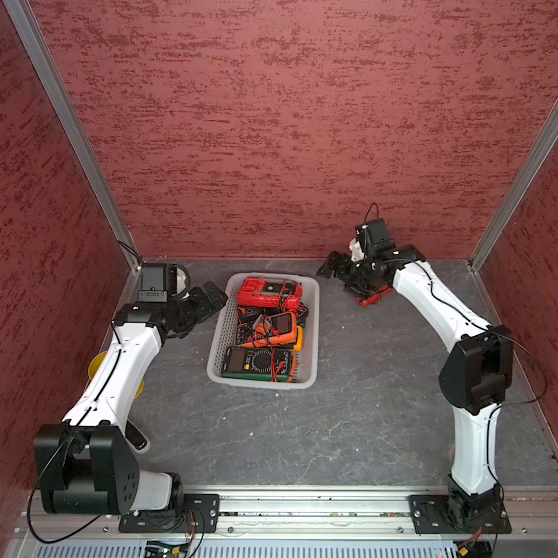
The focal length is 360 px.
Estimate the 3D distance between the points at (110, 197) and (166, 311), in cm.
64.1
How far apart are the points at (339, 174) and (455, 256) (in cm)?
54.2
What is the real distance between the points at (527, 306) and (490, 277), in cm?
20.8
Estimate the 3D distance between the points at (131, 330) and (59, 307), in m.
0.443
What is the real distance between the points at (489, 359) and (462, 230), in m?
0.718
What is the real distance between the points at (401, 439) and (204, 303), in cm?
56.7
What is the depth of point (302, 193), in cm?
105.9
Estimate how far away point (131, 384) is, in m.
0.497
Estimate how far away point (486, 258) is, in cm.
122.4
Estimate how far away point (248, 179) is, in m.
1.020
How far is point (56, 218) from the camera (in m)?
0.859
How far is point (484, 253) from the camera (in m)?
1.234
